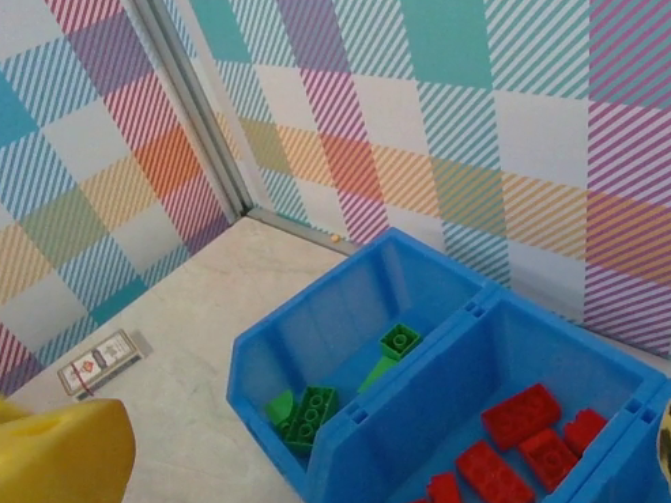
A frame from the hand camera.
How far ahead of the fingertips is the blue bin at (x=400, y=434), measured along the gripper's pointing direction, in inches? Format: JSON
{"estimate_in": 9.6}
